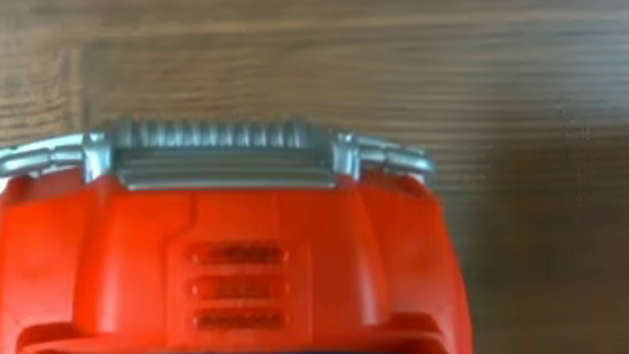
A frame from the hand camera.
<question>Going by depth from the camera, is pixel <162, 272> the nearer one relative to pixel <256, 69>?</question>
<answer>yes</answer>
<question>Give the depth of pixel <179, 258> relative to the camera.</question>
<answer>6.7 cm</answer>
<question>How far off is pixel <339, 347> from whoever took this picture?</question>
<answer>6.9 cm</answer>
<question>which one closer to camera, pixel <486, 195> or pixel <160, 75>?</question>
<answer>pixel <160, 75></answer>
<question>How far away does pixel <256, 117> sit from the point where this was shot?</question>
<answer>13.0 cm</answer>
